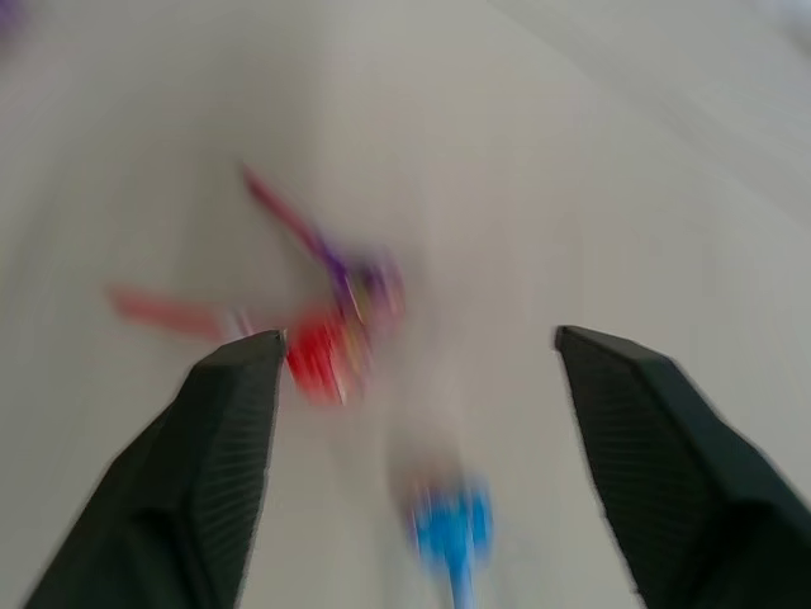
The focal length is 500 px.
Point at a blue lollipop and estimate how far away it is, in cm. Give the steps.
Location: (450, 530)
Edge pixels: (415, 544), (491, 544)
Apparent span = 491 - 415 = 76 px
True span ≈ 2.2 cm
Depth = focal length · true span / apparent span = 500 · 2.2 / 76 = 14.5 cm
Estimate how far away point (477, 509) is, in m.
0.148
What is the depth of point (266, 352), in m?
0.087
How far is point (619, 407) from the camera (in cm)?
7.7
